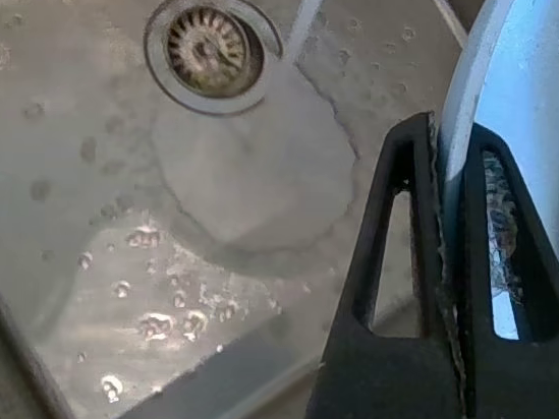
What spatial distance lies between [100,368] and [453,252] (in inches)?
16.47

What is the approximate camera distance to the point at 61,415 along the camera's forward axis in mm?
467

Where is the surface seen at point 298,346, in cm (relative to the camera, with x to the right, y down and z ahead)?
(1.6, 10.6, 52.8)

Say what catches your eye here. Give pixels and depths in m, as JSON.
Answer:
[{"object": "drain strainer", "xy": [212, 50], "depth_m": 0.551}, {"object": "sink", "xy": [25, 100], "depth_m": 0.502}]

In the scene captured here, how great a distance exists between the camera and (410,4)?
621mm

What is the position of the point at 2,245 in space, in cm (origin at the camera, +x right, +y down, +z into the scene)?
(-18.5, 2.3, 47.7)

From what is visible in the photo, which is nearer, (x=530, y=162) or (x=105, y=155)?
(x=530, y=162)

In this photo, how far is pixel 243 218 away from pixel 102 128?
0.13 metres

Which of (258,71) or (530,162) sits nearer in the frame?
(530,162)

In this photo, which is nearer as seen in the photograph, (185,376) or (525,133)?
(525,133)

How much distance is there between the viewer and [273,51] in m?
0.57

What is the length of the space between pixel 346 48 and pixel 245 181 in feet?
0.52

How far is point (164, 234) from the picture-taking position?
51.2cm

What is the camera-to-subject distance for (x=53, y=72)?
0.51m

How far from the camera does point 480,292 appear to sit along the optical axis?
9.1cm

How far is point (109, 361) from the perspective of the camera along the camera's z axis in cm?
48.3

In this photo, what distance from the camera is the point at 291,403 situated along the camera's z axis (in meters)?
0.51

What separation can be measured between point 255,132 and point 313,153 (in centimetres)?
5.2
